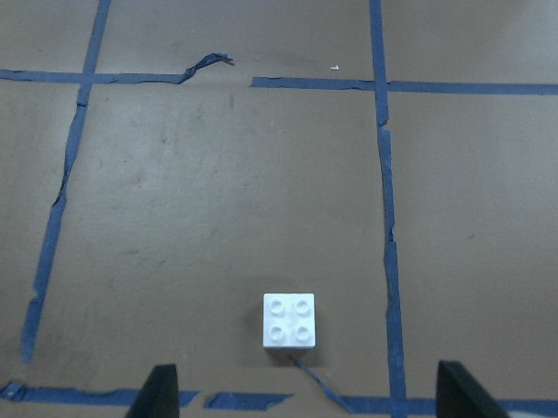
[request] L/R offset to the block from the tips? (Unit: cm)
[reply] Left 0.3 cm
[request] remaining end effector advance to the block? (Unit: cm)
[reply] 10.3 cm
